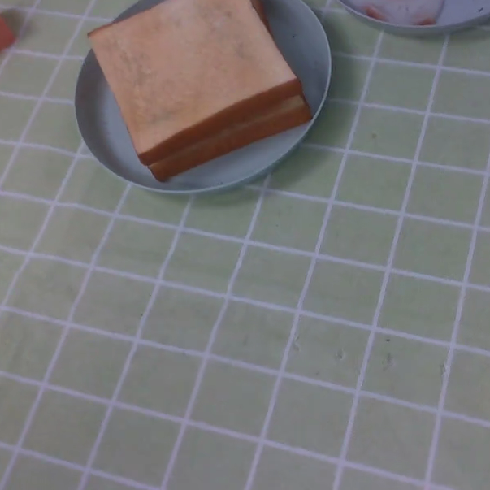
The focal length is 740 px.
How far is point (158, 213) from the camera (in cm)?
50.4
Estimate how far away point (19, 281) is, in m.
0.496
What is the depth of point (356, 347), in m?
0.443
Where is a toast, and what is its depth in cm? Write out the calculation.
Position in the image: (195, 68)
Opposite edges: (117, 101), (268, 32)
Apparent size = √((268 - 117)² + (101 - 32)²) = 166 px
Actual size ≈ 11.2 cm
Depth = focal length · actual size / apparent size = 740 · 11.2 / 166 = 49.9 cm
